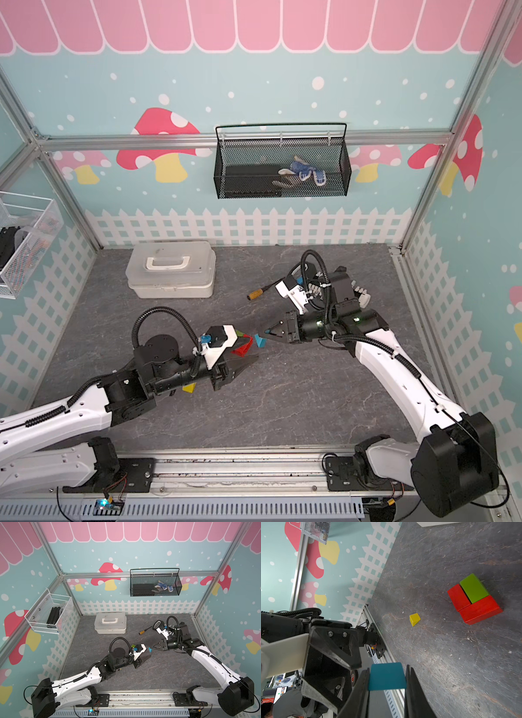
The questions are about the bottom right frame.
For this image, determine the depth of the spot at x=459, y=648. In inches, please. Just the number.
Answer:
11.1
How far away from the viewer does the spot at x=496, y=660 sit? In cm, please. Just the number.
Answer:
23.0
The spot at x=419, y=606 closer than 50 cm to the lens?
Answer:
yes
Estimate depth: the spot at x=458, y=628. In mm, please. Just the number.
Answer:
290
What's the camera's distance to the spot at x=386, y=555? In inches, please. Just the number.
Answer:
27.3
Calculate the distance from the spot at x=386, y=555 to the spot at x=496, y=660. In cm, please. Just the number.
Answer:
68.9
